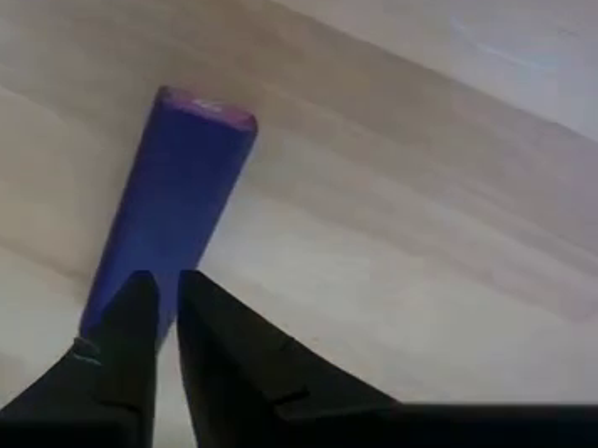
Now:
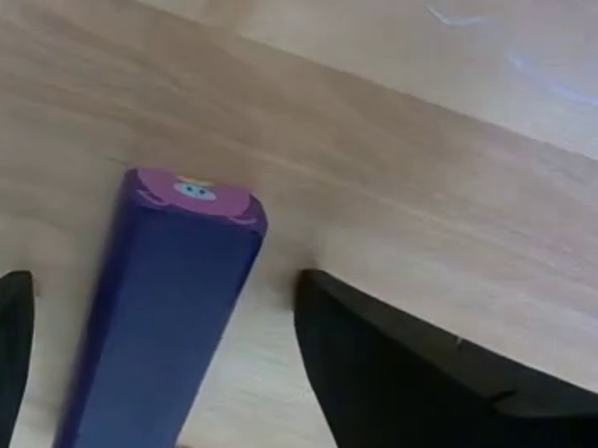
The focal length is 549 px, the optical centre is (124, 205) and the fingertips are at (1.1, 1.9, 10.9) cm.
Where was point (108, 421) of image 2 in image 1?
[139, 252]
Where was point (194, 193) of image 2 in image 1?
[205, 106]
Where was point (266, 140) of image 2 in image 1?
[263, 71]
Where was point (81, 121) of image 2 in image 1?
[130, 48]
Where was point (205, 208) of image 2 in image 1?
[211, 115]
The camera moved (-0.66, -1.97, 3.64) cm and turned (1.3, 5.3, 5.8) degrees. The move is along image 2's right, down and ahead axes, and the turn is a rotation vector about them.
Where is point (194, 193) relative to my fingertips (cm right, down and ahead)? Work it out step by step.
In image 1: (205, 106)
Lens distortion: small
Corrected for the turn = (205, 106) rotated by (-1.3, -5.3, -5.8) degrees = (144, 115)
Disparity in y = 115 − 193 = -78 px
Pixels from centre = 115 − 205 = -90 px
Depth = (focal length × move down − pixels from centre × move ahead) / disparity = (549 × (-1.97) − (-90) × 3.64) / (-78) = (-1081.53 − (-327.6)) / (-78) = -753.93 / (-78) = 9.7 cm
Right of the camera = (x − centre x) × depth / focal length = (194 − 124) × 9.7 / 549 = 1.2 cm
Down from the camera = (y − centre y) × depth / focal length = (193 − 205) × 9.7 / 549 = -0.2 cm
Offset = (right, down, depth) − fingertips = (1.2, -0.2, 9.7) − (1.1, 1.9, 10.9) = (0.1, -2.1, -1.2) cm
Between the fingers? no
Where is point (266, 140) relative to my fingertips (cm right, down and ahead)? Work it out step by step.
In image 1: (263, 71)
Lens distortion: small
Corrected for the turn = (263, 71) rotated by (-1.3, -5.3, -5.8) degrees = (196, 76)
Disparity in x = 196 − 266 = -70 px
Pixels from centre = 196 − 124 = 72 px
Depth = (focal length × move right − pixels from centre × move ahead) / disparity = (549 × (-0.66) − 72 × 3.64) / (-70) = (-362.34 − 262.08) / (-70) = -624.42 / (-70) = 8.9 cm
Right of the camera = (x − centre x) × depth / focal length = (266 − 124) × 8.9 / 549 = 2.3 cm
Down from the camera = (y − centre y) × depth / focal length = (140 − 205) × 8.9 / 549 = -1.1 cm
Offset = (right, down, depth) − fingertips = (2.3, -1.1, 8.9) − (1.1, 1.9, 10.9) = (1.2, -3.0, -2.0) cm
Between the fingers? no
